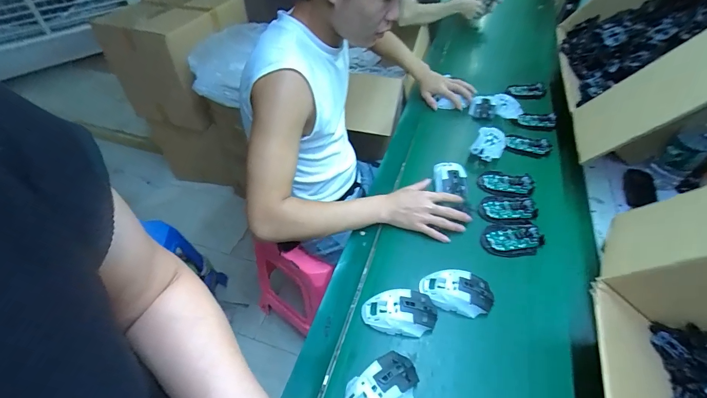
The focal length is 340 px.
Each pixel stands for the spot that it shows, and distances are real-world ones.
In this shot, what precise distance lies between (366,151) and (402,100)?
0.205 meters

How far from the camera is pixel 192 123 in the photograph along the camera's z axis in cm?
153.7

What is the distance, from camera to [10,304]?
5.90 inches

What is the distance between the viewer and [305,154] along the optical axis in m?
0.751

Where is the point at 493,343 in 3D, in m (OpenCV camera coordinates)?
(0.216, 0.223, 0.529)

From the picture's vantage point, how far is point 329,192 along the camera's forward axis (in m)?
0.854

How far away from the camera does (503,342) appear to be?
53.0 cm

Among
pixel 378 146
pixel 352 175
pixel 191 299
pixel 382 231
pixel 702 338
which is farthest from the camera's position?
pixel 378 146

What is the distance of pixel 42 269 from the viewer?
0.163 m

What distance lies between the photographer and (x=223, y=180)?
5.820 feet

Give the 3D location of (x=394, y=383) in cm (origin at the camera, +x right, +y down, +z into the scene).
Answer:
(5.6, 25.1, 46.6)

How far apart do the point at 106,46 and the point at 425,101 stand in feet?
4.403

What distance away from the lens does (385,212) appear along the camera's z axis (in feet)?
2.146

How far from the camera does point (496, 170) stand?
0.798m

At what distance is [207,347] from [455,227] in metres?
0.495

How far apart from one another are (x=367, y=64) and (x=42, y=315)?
1.415 metres

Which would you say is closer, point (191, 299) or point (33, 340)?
point (33, 340)

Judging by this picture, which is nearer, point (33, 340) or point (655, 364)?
point (33, 340)

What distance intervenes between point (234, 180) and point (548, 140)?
140.2cm

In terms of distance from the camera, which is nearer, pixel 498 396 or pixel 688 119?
pixel 498 396

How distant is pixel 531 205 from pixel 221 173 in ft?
4.803

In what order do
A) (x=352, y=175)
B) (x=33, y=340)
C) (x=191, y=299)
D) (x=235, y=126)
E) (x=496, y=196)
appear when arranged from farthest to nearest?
(x=235, y=126) > (x=352, y=175) > (x=496, y=196) > (x=191, y=299) > (x=33, y=340)

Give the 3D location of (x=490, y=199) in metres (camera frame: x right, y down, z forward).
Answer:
(0.294, 0.001, 0.733)
